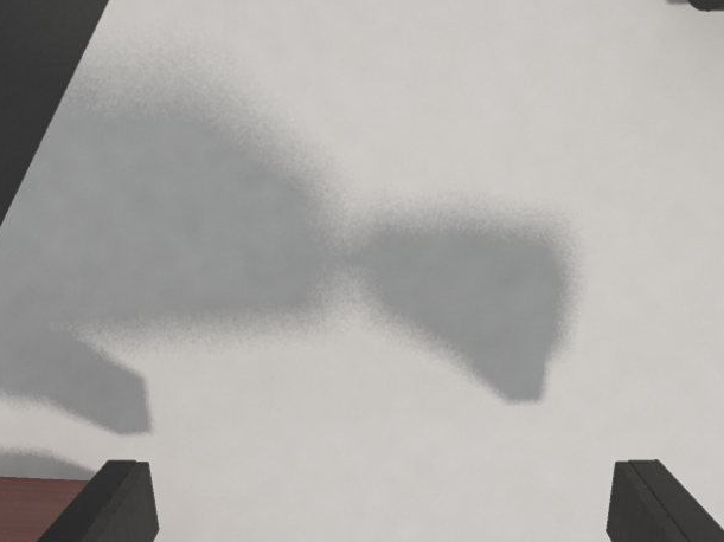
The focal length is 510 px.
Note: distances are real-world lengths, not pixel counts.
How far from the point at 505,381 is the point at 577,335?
19 millimetres

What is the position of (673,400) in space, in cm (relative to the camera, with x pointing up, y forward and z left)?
(-3.1, 12.1, -7.4)

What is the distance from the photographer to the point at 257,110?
0.090m

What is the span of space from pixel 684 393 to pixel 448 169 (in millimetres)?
80

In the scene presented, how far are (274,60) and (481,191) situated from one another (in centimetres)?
4.5

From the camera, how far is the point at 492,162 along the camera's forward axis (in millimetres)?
96

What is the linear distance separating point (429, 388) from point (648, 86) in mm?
74

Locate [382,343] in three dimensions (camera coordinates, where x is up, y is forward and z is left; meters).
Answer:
(-0.016, 0.109, -0.004)

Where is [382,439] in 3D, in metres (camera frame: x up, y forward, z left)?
(-0.039, 0.119, -0.005)

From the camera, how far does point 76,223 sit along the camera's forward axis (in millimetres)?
95

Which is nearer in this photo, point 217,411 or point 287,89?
point 287,89

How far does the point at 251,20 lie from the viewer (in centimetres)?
8.4

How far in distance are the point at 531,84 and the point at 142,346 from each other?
0.091 meters

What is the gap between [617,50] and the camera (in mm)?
90

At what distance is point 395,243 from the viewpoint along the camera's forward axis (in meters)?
0.101

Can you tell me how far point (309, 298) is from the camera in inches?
4.10

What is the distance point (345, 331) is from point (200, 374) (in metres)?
0.032

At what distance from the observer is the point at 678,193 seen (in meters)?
0.101

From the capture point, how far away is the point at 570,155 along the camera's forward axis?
0.317 feet

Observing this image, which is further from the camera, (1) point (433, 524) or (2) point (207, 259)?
(1) point (433, 524)

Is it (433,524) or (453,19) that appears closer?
(453,19)
